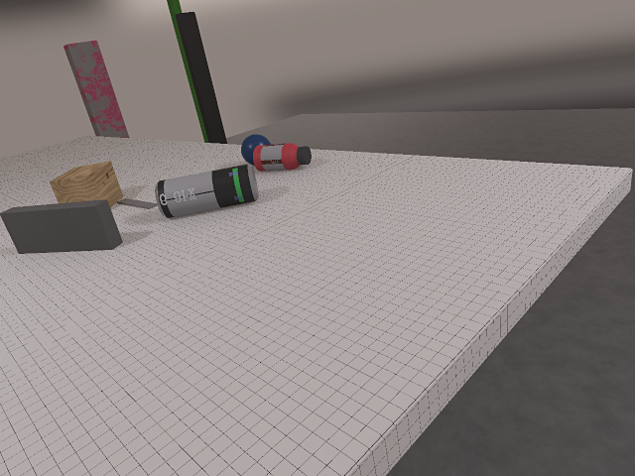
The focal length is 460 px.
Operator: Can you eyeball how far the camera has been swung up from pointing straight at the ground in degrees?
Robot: 67
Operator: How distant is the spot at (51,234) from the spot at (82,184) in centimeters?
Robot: 14.7
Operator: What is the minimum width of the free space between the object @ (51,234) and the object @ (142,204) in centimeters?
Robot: 12.0
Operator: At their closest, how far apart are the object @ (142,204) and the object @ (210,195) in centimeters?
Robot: 5.5
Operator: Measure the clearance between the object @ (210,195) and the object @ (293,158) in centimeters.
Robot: 10.1
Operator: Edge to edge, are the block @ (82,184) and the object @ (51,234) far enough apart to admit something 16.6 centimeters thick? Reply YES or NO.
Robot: NO
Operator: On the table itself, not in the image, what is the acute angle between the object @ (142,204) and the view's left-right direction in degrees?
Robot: 39
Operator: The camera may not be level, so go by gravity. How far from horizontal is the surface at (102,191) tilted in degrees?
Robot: 89
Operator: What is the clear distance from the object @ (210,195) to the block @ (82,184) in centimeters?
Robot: 13.2
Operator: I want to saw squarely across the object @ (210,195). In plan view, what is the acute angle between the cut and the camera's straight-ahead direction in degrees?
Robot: 6
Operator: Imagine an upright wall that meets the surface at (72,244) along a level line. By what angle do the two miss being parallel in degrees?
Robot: 0
